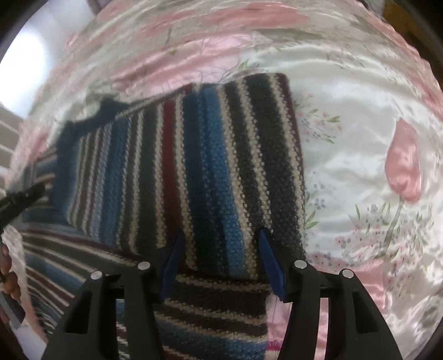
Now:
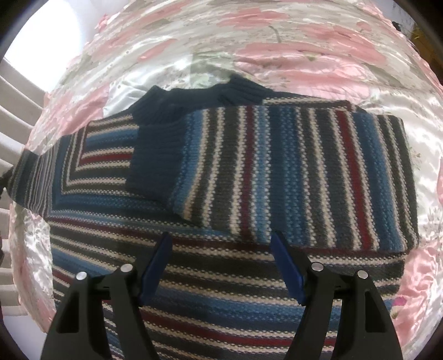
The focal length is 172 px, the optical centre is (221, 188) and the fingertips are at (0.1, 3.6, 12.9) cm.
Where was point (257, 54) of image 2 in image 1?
[125, 70]
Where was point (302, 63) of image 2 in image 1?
[164, 61]
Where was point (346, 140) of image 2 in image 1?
[167, 134]
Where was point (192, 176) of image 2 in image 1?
[73, 192]
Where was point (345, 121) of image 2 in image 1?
[172, 110]
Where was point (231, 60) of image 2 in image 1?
[109, 83]
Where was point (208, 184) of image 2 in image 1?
[77, 198]
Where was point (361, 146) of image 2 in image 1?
[184, 135]
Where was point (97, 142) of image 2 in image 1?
[41, 170]
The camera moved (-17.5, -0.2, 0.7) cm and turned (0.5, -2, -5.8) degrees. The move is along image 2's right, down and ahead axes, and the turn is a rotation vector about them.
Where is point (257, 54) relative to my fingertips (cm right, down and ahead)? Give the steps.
In image 1: (125, 70)
Lens distortion: too large to triangulate
Depth by eye ≈ 18.8 cm
Right of the camera ≈ 5.1 cm
Down from the camera ≈ -19.6 cm
From the fingertips = (right, down, depth) - fingertips = (5.1, -19.6, 18.8) - (0.1, 3.6, 12.9) = (5.0, -23.2, 5.9) cm
Between the fingers? no
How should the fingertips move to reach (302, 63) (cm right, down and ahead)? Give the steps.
In image 1: (164, 61)
Lens distortion: too large to triangulate
Depth by eye ≈ 17.9 cm
Right of the camera ≈ 11.7 cm
Down from the camera ≈ -18.3 cm
From the fingertips = (right, down, depth) - fingertips = (11.7, -18.3, 17.9) - (0.1, 3.6, 12.9) = (11.6, -21.9, 5.0) cm
Between the fingers? no
